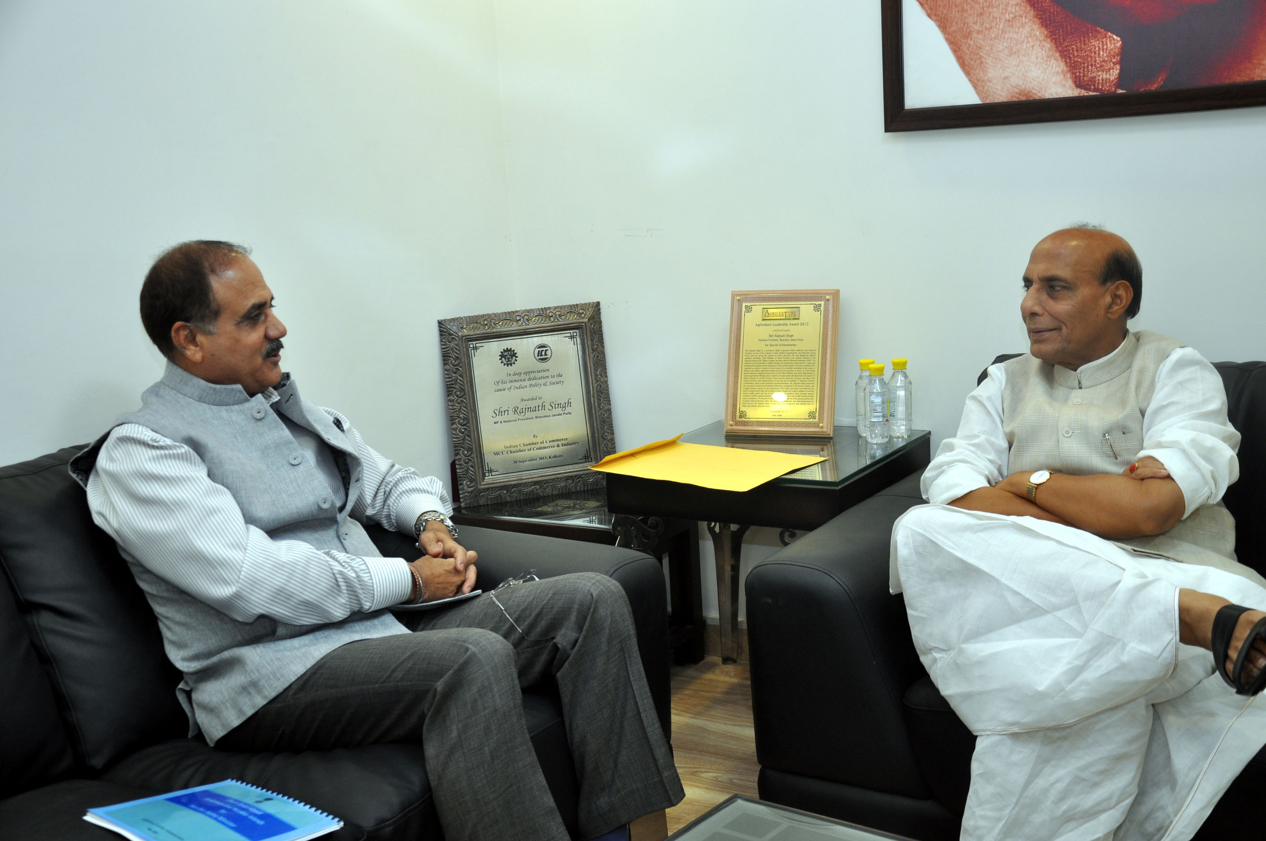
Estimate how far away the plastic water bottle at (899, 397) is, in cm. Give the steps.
Endpoints: (899, 358), (901, 437)
Physical span ~ 19.9 cm
Span in pixels = sqrt((901 - 899)**2 + (437 - 358)**2) = 79 px
Focal length ~ 960 px
Distance from the camera = focal length * physical span / span in pixels = 960 * 19.9 / 79 = 241.8 cm
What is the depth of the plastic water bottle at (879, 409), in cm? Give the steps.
Endpoints: (878, 363), (877, 443)
Physical span ~ 19.6 cm
Span in pixels = sqrt((878 - 877)**2 + (443 - 363)**2) = 80 px
Distance from the camera = focal length * physical span / span in pixels = 960 * 19.6 / 80 = 235.2 cm
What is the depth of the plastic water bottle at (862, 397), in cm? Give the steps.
Endpoints: (866, 358), (857, 433)
Physical span ~ 19.2 cm
Span in pixels = sqrt((866 - 857)**2 + (433 - 358)**2) = 76 px
Distance from the camera = focal length * physical span / span in pixels = 960 * 19.2 / 76 = 242.5 cm
